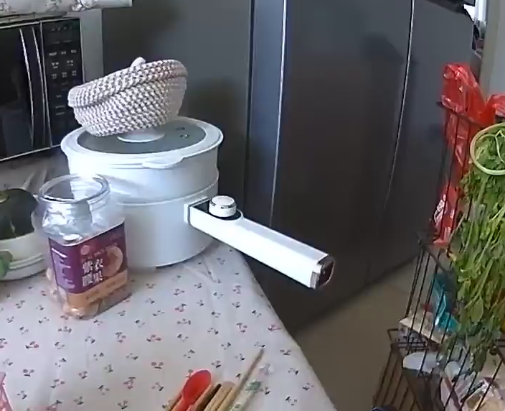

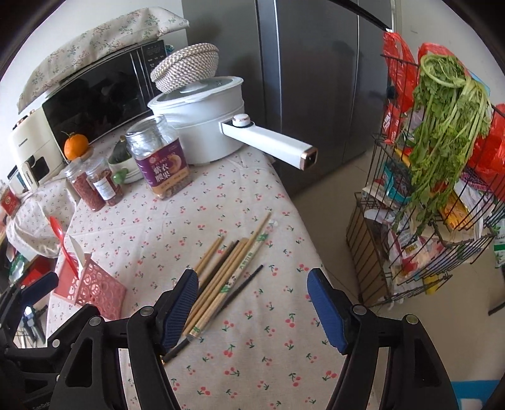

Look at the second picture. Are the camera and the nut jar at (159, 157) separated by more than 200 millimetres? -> yes
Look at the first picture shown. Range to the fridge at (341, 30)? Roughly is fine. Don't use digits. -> seven hundred nineteen millimetres
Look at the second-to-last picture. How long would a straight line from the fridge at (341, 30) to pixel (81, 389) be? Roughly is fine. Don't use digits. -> six hundred seventy-seven millimetres
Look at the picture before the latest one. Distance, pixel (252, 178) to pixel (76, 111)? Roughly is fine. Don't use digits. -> three hundred thirteen millimetres
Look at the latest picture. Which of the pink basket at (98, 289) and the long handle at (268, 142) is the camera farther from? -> the long handle
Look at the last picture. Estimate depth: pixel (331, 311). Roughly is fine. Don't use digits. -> seventy-seven millimetres
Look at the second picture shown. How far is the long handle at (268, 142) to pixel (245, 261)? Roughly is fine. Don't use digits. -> one hundred ninety-five millimetres
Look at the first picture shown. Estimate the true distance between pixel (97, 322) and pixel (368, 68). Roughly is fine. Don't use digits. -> six hundred fifty-nine millimetres
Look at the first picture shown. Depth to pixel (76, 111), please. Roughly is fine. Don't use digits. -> six hundred four millimetres
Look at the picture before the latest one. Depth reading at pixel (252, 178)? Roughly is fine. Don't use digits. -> seven hundred sixty-two millimetres
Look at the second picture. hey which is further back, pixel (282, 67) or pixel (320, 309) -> pixel (282, 67)
